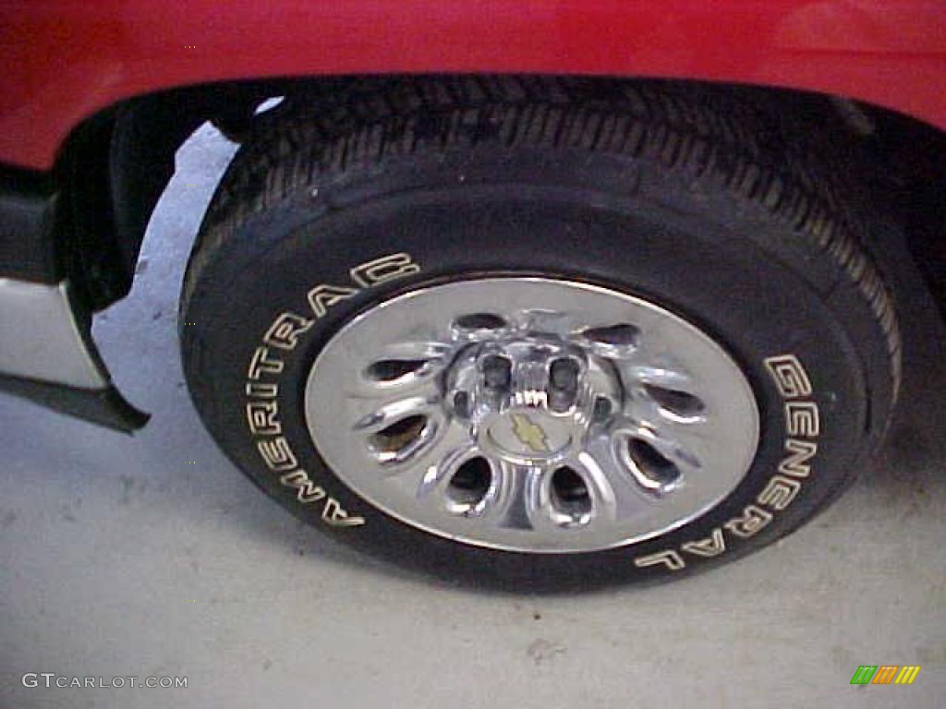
measured depth of the chrome hubcap: 1.93 m.
camera-to-spot at (x=224, y=545) distance: 2.22 m.
farther of the spot at (x=50, y=320) and the spot at (x=456, y=24): The spot at (x=50, y=320).
the tire distance from lens: 1.71 m.
lens-to-wheel center cap distance: 1.96 m.
